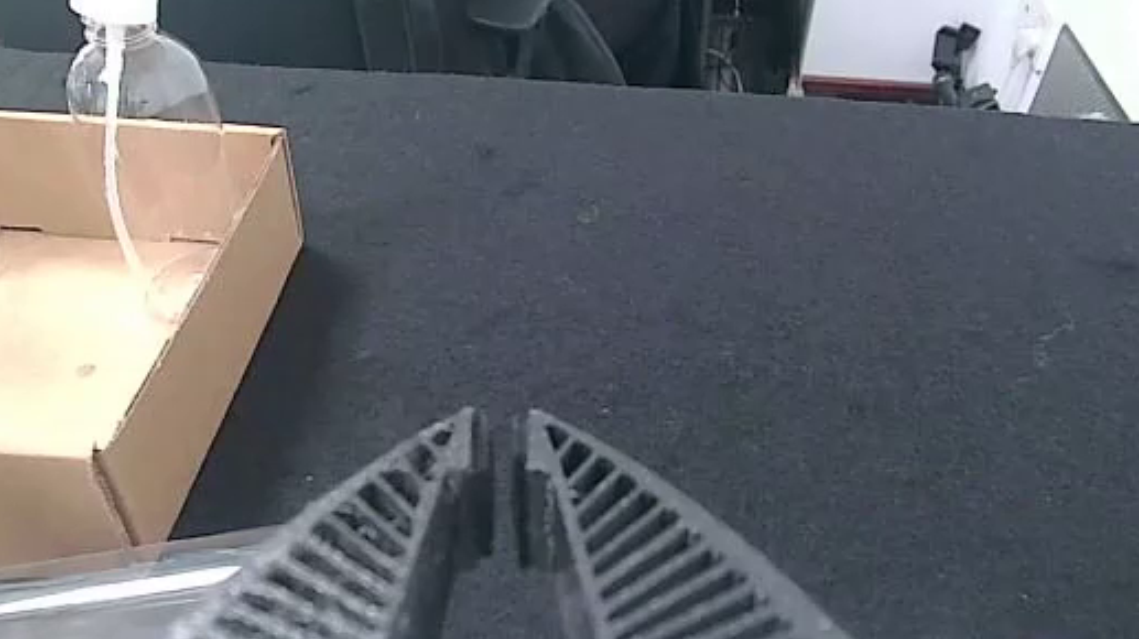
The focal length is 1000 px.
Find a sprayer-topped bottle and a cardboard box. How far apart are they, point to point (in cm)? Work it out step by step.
Sprayer-topped bottle: pixel (139, 84), depth ≈ 29.7 cm
Cardboard box: pixel (45, 415), depth ≈ 30.1 cm
Offset in the image plane ≈ 10.3 cm
Depth offset = 30.1 − 29.7 = 0.4 cm
Distance = √(offset in the image plane² + depth offset²) = √(10.3² + 0.4²) = 10.3 cm
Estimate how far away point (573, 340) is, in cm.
32.6
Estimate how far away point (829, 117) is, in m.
0.428
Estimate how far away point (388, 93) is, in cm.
44.8
